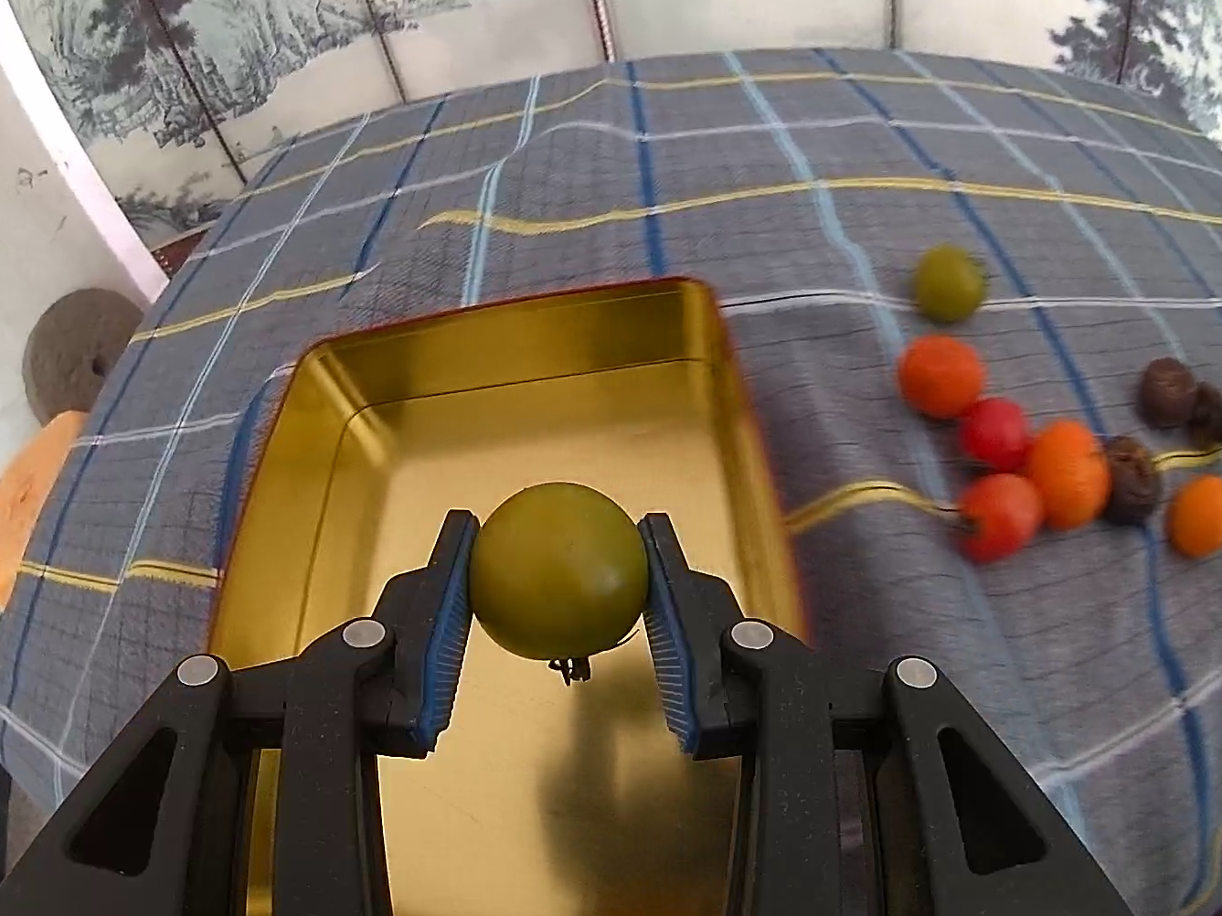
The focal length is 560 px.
1. A list sorted from nearest to farthest from the camera puts the red fruit near (x=991, y=431) before the green fruit near (x=559, y=563). Is that order correct or wrong?
wrong
2. With image x growing to the right, if the target is the green fruit near (x=559, y=563) and the gripper is at the red fruit near (x=991, y=431), is the error (target x minus gripper x) negative or positive?
negative
3. Would sliding the red fruit near (x=991, y=431) leftward in the image start closing the horizontal gap to the green fruit near (x=559, y=563)?
yes
